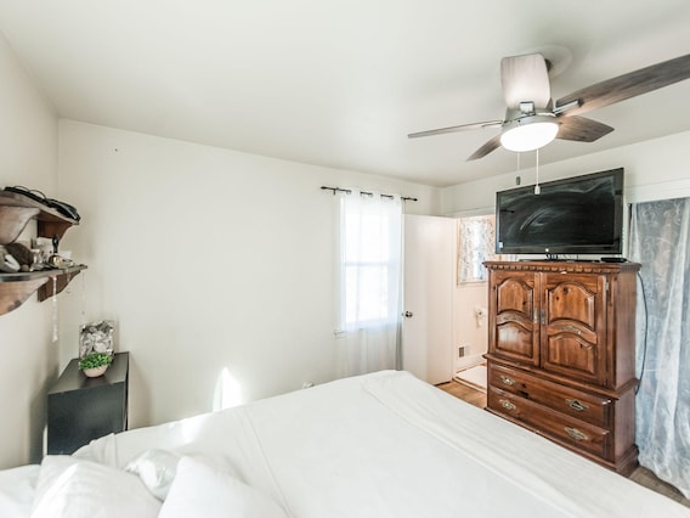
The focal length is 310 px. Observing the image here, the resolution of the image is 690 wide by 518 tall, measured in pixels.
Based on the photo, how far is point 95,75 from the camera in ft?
5.22

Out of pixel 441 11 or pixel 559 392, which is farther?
pixel 559 392

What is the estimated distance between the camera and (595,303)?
219 centimetres

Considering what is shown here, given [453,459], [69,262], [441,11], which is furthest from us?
[69,262]

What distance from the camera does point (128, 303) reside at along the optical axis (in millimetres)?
2280

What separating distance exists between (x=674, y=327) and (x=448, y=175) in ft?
7.31

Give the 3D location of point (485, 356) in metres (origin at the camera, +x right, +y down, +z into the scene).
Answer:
(1.32, 0.92, 2.89)

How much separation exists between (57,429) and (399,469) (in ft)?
5.81

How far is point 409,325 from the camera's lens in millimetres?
3465

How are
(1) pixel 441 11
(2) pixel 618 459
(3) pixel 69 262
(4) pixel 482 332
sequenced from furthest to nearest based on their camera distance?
(4) pixel 482 332
(2) pixel 618 459
(3) pixel 69 262
(1) pixel 441 11

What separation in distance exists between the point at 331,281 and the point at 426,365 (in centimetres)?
156

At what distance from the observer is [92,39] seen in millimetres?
1318

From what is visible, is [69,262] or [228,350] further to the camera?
[228,350]

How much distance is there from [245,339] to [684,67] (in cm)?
292

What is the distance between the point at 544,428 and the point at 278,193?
2964 mm

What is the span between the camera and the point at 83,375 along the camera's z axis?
1.90 metres

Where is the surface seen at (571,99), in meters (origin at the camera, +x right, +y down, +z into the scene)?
(0.91, -0.64, 1.23)

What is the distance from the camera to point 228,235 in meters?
2.65

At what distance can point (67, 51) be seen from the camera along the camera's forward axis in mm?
1407

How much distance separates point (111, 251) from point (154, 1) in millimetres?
1722

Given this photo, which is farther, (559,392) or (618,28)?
(559,392)

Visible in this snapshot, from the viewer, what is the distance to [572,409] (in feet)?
7.48

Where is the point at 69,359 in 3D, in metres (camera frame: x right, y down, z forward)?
(-1.86, 0.68, 2.13)
